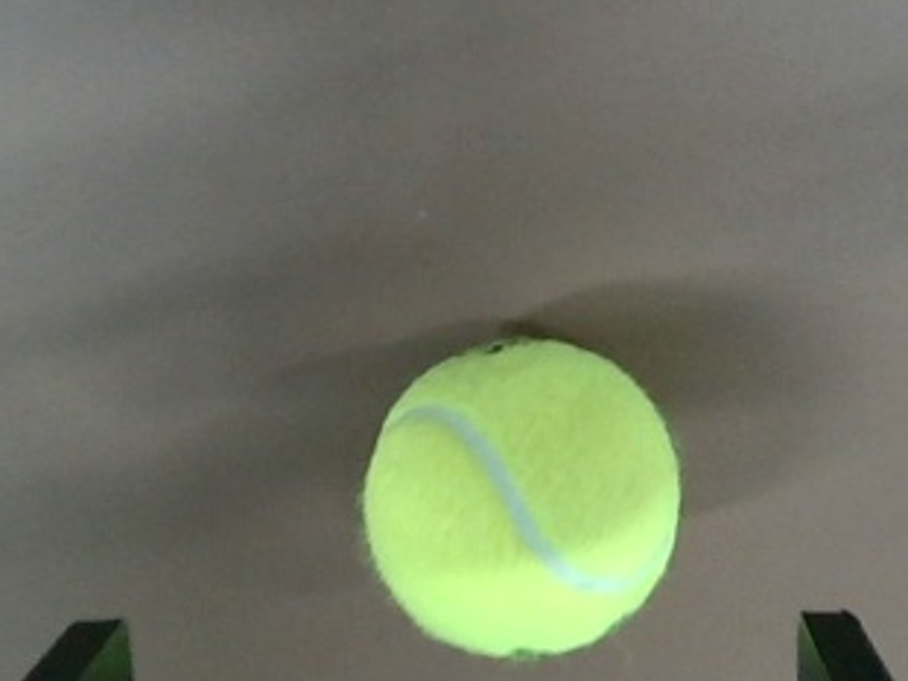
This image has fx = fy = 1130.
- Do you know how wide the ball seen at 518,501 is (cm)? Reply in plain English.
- The ball seen at 518,501 is approximately 7 centimeters in width.
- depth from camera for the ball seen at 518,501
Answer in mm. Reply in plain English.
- The estimated depth of the ball seen at 518,501 from the camera is 221 millimeters.
